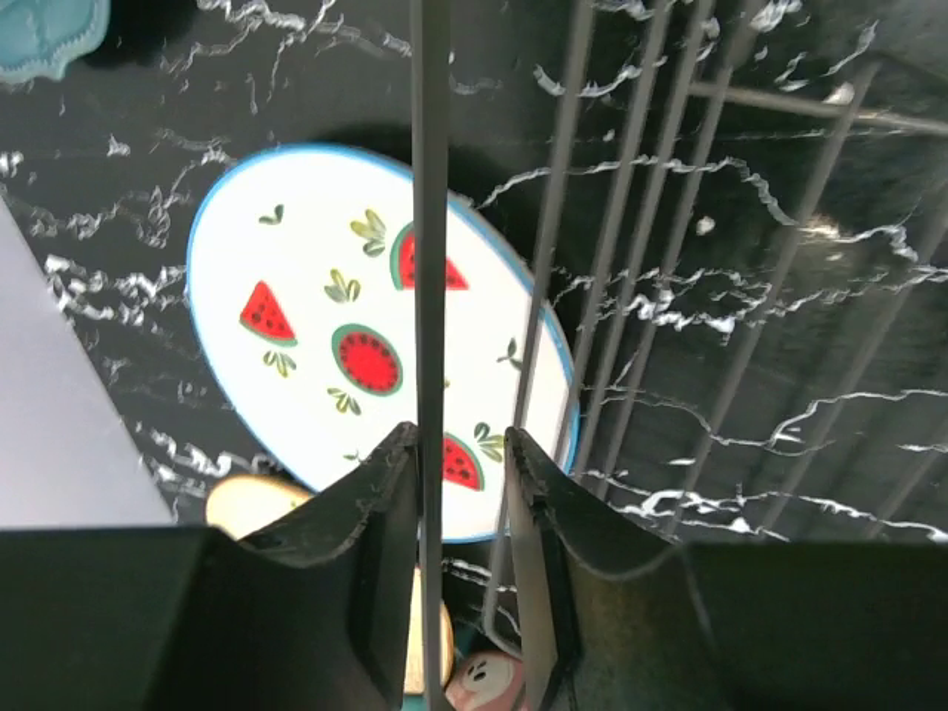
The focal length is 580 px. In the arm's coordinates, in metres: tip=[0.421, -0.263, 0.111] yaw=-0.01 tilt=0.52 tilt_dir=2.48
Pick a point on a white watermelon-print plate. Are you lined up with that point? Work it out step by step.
White watermelon-print plate: pixel (301, 251)
Where the gripper would land: (575, 293)
Offset right in the picture ≈ -0.124 m
Offset up in the picture ≈ 0.000 m
Picture right, in the arm's axes = (cos(yaw), sin(yaw)) = (cos(-0.01), sin(-0.01)) = (1.000, -0.010)
Picture up, in the arm's axes = (-sin(yaw), cos(yaw)) = (0.010, 1.000)
Move = offset right × picture right + offset up × picture up = -0.124 × (1.000, -0.010) + 0.000 × (0.010, 1.000) = (-0.124, 0.001) m
Target = tip + move = (0.421, -0.263) + (-0.124, 0.001) = (0.297, -0.262) m
Length of the move = √((-0.124)² + 0.001²) = 0.124 m
Lined up (within 0.02 m)? 0.124 ≥ 0.02, so no
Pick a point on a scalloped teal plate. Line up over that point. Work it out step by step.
Scalloped teal plate: pixel (45, 33)
Where the gripper would land: (575, 293)
Offset right in the picture ≈ -0.228 m
Offset up in the picture ≈ 0.084 m
Picture right, in the arm's axes = (cos(yaw), sin(yaw)) = (cos(-0.01), sin(-0.01)) = (1.000, -0.010)
Picture up, in the arm's axes = (-sin(yaw), cos(yaw)) = (0.010, 1.000)
Move = offset right × picture right + offset up × picture up = -0.228 × (1.000, -0.010) + 0.084 × (0.010, 1.000) = (-0.227, 0.086) m
Target = tip + move = (0.421, -0.263) + (-0.227, 0.086) = (0.194, -0.177) m
Length of the move = √((-0.227)² + 0.086²) = 0.243 m
Lined up before the move (within 0.02 m)? 0.243 ≥ 0.02, so no
